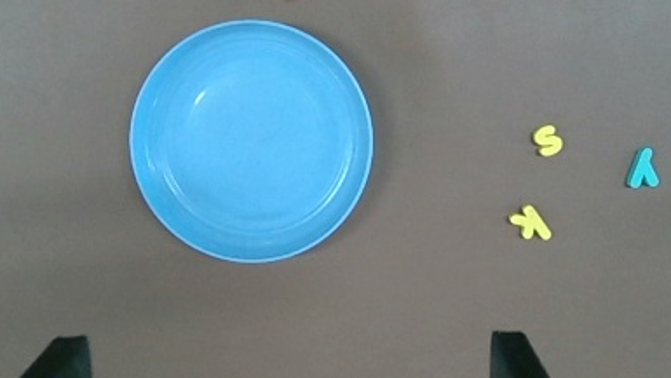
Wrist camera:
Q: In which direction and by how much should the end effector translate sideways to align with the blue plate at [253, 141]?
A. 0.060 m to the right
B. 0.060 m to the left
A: B. 0.060 m to the left
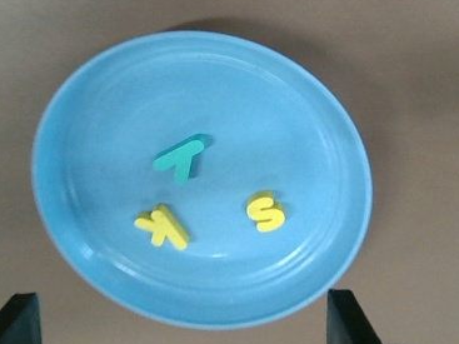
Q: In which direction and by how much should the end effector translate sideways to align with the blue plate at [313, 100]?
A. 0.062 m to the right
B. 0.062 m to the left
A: A. 0.062 m to the right
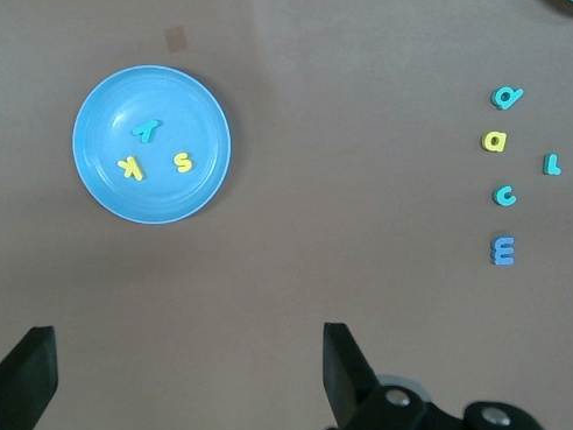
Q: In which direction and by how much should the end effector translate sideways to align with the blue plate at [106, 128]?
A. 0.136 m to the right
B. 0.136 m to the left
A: B. 0.136 m to the left
